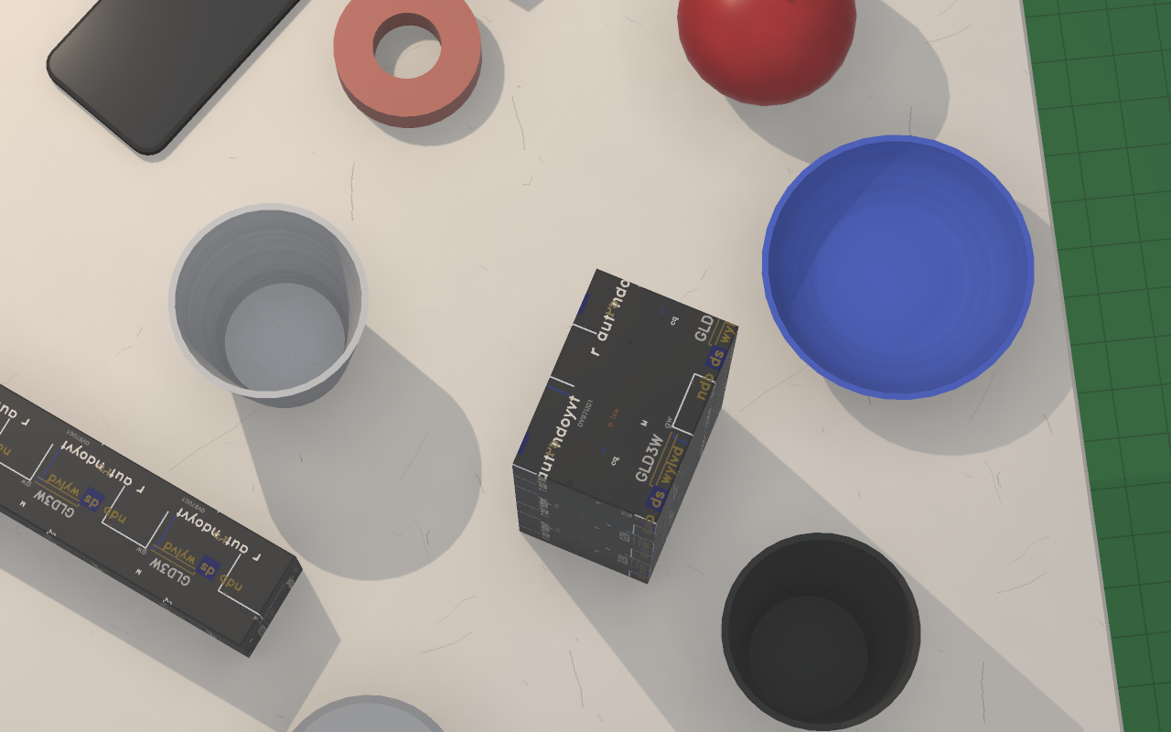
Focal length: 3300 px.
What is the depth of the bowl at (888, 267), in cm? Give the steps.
True size ≈ 12.3 cm
Edges: (762, 267), (1034, 267)
Size in pixels = 1034 − 762 = 272 px
Distance from the camera = focal length × true size ÷ size in pixels = 3300 × 12.3 ÷ 272 = 149.2 cm
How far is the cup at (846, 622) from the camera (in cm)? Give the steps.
True size ≈ 8.4 cm
Edges: (728, 662), (914, 600)
Size in pixels = √((914 − 728)² + (662 − 600)²) = 196 px
Distance from the camera = focal length × true size ÷ size in pixels = 3300 × 8.4 ÷ 196 = 141.4 cm
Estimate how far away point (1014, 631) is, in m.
1.493
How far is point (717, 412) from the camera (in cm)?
149.1
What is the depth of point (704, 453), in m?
1.510
